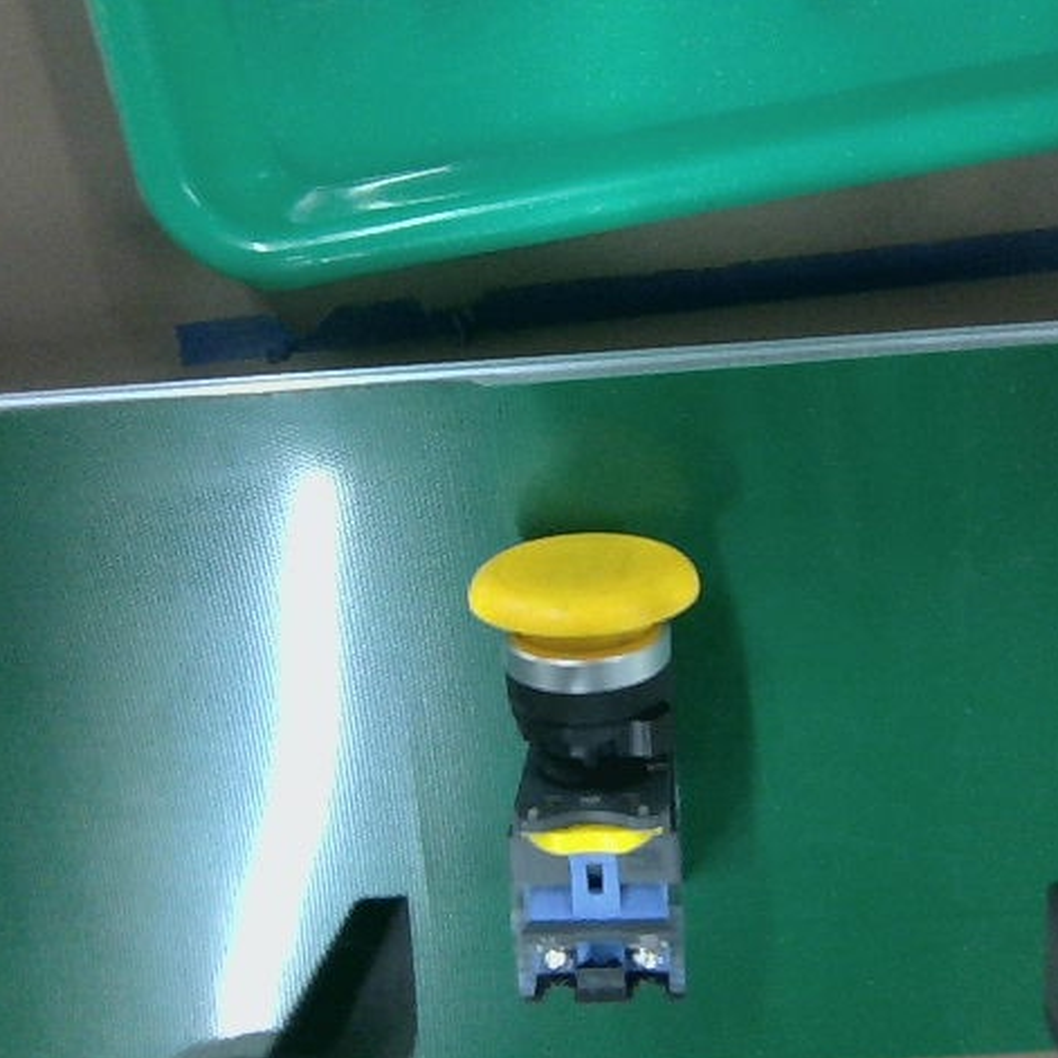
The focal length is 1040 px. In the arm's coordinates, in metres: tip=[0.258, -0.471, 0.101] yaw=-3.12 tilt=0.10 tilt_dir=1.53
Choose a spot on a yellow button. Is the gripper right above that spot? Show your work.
Yellow button: at (567, 591)
Where the gripper would land: (706, 777)
Error right in the picture ≈ -0.023 m
Error up in the picture ≈ 0.046 m
Picture right, in the arm's axes = (cos(yaw), sin(yaw)) = (cos(-3.12), sin(-3.12)) = (-1.000, -0.022)
Picture up, in the arm's axes = (-sin(yaw), cos(yaw)) = (0.022, -1.000)
Move = error right × picture right + error up × picture up = -0.023 × (-1.000, -0.022) + 0.046 × (0.022, -1.000) = (0.024, -0.045) m
New position = tip + move = (0.258, -0.471) + (0.024, -0.045) = (0.282, -0.516) m
Distance to move = √(0.024² + (-0.045)²) = 0.051 m
Lined up (within 0.02 m)? 0.051 ≥ 0.02, so no
